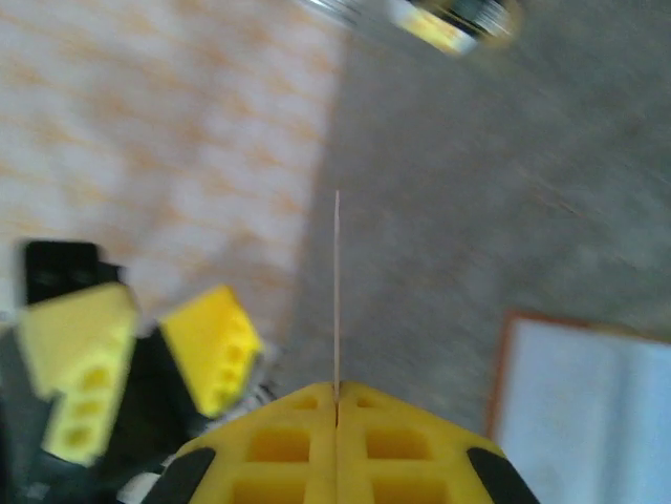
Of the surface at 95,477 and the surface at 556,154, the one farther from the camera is the surface at 556,154.
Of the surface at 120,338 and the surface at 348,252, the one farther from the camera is the surface at 348,252.
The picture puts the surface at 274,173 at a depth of 29.3 inches.
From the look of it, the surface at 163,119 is 26.3 inches from the camera.
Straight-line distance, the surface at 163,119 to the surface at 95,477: 24.5 inches.
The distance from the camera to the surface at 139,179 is 25.6 inches.
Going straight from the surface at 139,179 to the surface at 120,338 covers 22.9 inches.
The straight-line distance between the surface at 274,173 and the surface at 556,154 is 21.7 inches.
